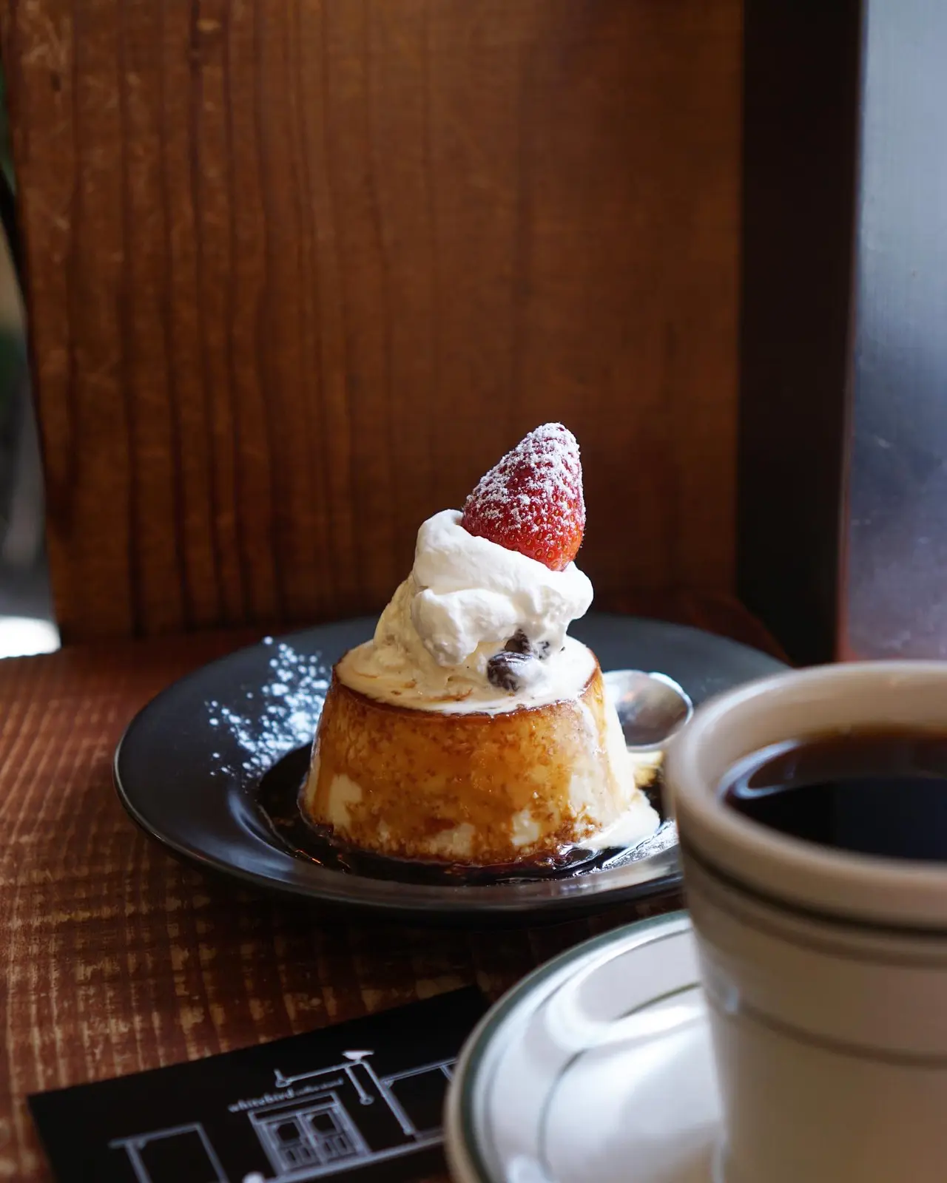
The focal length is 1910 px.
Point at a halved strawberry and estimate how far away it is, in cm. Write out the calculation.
Location: (533, 498)
Edges: (516, 549), (558, 424)
Apparent size = √((558 − 516)² + (549 − 424)²) = 132 px
Actual size ≈ 3.1 cm
Depth = focal length × actual size ÷ apparent size = 1910 × 3.1 ÷ 132 = 44.9 cm
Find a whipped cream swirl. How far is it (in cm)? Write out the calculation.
Location: (473, 628)
Edges: (346, 654), (587, 609)
Apparent size = √((587 − 346)² + (654 − 609)²) = 245 px
Actual size ≈ 5.7 cm
Depth = focal length × actual size ÷ apparent size = 1910 × 5.7 ÷ 245 = 44.4 cm
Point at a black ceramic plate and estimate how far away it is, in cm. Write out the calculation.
Location: (266, 745)
Edges: (115, 778), (778, 665)
Apparent size = √((778 − 115)² + (778 − 665)²) = 673 px
Actual size ≈ 15.6 cm
Depth = focal length × actual size ÷ apparent size = 1910 × 15.6 ÷ 673 = 44.3 cm
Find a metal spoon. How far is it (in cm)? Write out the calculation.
Location: (648, 707)
Edges: (609, 671), (675, 733)
Apparent size = √((675 − 609)² + (733 − 671)²) = 91 px
Actual size ≈ 2.3 cm
Depth = focal length × actual size ÷ apparent size = 1910 × 2.3 ÷ 91 = 48.3 cm
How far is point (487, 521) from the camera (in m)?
0.44
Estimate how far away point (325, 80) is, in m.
0.54
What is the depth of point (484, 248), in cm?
56.1
